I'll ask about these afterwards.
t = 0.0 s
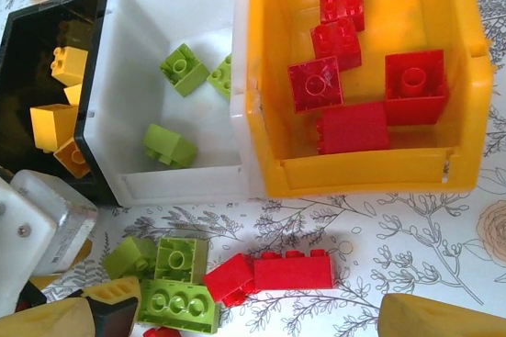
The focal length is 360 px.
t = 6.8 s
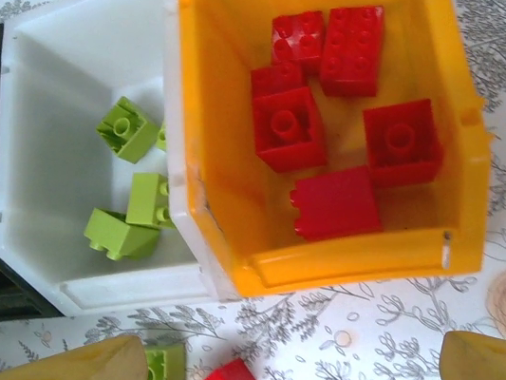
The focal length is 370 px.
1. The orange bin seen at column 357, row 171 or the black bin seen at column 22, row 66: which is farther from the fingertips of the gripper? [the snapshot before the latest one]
The black bin.
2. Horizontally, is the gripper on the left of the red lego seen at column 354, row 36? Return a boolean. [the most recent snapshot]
True
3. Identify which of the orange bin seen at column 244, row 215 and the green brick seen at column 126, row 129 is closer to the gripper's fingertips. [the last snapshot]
The orange bin.
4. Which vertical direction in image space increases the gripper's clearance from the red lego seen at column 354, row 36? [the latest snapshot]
Down.
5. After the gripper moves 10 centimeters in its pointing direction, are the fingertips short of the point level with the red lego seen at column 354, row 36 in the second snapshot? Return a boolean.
True
